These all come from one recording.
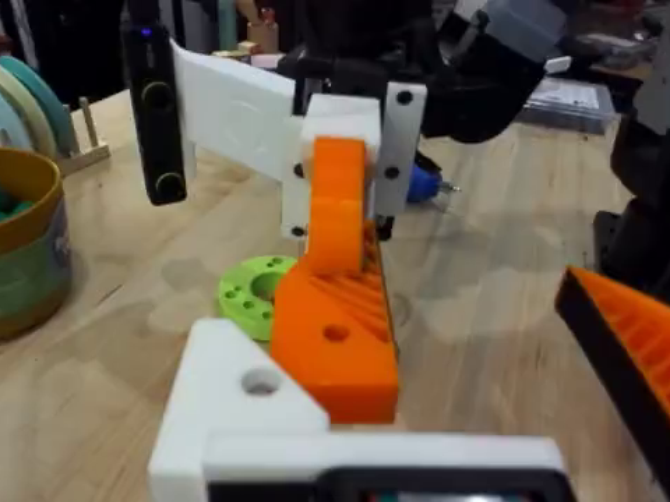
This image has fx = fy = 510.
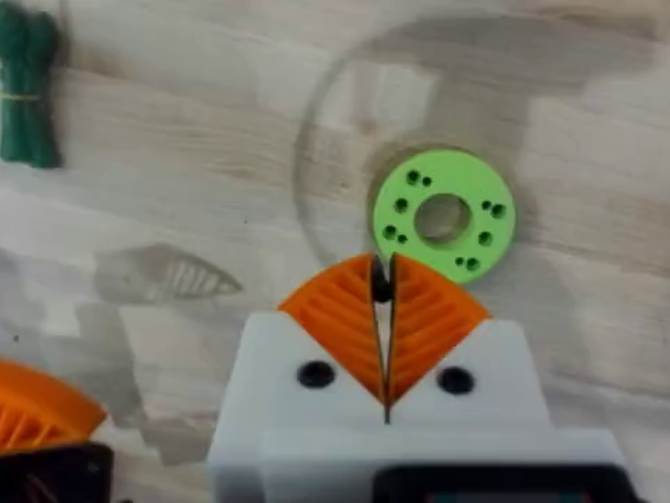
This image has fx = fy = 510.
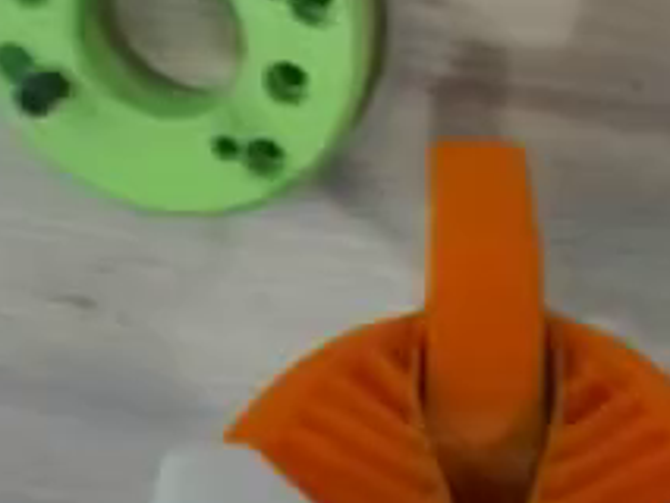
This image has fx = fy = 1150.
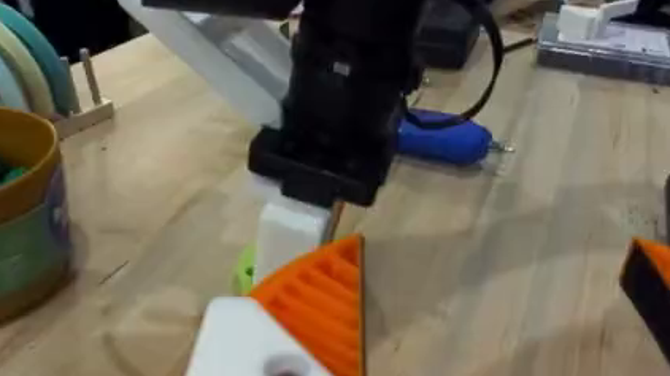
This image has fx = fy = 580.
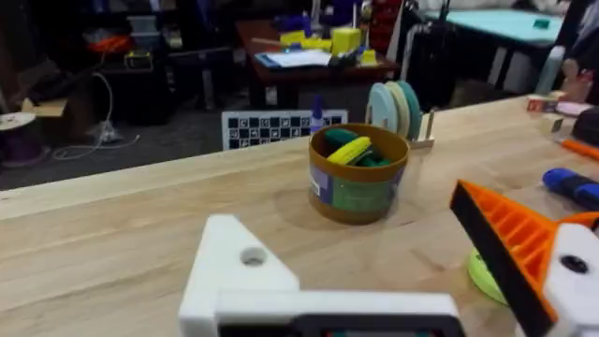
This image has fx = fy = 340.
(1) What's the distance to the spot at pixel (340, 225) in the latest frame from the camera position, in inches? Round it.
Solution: It's 19 inches away.
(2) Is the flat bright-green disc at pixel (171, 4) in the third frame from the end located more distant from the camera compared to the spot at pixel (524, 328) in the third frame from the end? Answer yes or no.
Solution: Yes
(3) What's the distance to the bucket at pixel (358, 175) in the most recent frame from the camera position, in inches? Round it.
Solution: It's roughly 17 inches from the lens.
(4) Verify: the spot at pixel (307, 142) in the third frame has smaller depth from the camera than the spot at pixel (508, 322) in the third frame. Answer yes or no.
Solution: No
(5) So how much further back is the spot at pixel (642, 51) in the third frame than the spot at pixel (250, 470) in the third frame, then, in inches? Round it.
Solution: Estimated 4 inches.
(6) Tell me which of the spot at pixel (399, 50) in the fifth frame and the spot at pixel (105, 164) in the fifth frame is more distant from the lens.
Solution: The spot at pixel (399, 50) in the fifth frame, I'd say.
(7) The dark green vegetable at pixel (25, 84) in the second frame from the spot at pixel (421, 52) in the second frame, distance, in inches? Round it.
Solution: Around 10 inches.
